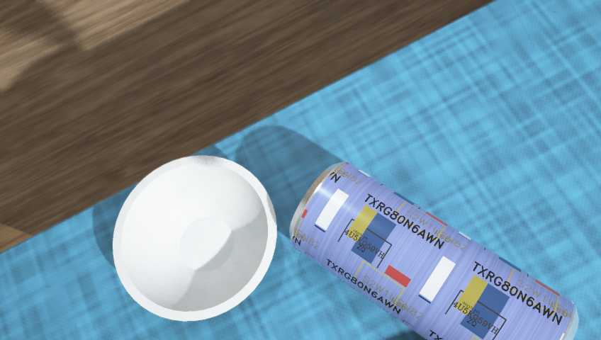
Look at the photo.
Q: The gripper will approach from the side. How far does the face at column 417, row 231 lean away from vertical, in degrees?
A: 69
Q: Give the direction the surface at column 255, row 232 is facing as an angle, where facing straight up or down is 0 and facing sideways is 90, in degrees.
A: 45
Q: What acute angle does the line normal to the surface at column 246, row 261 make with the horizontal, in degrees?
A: 47
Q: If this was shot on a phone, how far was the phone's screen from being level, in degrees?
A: 21
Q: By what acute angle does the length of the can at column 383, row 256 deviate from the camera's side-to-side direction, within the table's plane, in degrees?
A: 36
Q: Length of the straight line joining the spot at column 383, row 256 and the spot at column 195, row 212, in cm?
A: 12.1
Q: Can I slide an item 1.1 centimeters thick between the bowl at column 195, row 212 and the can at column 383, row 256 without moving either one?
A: nope
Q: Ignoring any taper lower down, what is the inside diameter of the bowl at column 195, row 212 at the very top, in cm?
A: 8.1
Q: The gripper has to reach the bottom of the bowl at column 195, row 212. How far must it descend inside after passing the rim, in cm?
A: 2.4
